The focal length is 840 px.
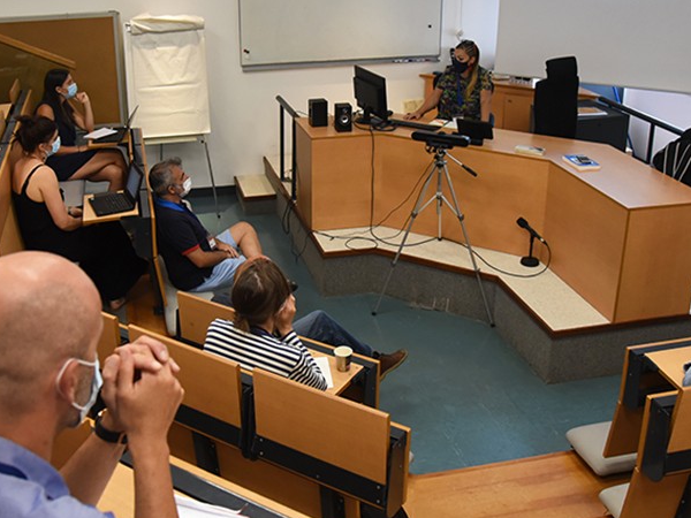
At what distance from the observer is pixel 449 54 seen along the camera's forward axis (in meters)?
7.95

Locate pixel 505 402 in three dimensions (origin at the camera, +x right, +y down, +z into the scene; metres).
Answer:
(0.85, 0.76, 4.50)

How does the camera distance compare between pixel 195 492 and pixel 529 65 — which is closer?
pixel 195 492

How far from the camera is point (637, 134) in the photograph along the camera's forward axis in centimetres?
822

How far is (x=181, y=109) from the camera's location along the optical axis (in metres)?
7.08

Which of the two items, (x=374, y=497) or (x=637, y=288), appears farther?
(x=637, y=288)

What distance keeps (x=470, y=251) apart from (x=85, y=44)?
388 cm

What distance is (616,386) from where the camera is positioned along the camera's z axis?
15.4ft

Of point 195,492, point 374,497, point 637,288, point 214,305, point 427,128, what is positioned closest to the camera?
point 195,492

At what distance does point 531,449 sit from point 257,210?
149 inches

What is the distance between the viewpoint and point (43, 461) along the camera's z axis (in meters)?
1.15

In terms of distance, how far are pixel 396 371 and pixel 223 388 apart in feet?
6.86

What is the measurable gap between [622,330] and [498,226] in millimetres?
1174

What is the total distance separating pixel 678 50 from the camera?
665 cm

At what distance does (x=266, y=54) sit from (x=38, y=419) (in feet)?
21.7

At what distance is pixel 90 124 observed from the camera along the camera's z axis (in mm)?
6529

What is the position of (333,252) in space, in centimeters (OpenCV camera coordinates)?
(-8, -4, 561)

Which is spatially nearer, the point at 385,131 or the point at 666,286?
the point at 666,286

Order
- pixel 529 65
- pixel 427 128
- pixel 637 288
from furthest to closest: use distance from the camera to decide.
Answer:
1. pixel 529 65
2. pixel 427 128
3. pixel 637 288

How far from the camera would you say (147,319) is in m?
4.72

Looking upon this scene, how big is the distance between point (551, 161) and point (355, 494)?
3166mm

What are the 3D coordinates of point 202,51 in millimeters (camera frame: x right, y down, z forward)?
(-1216, -1763, 7045)

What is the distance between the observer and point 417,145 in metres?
5.72
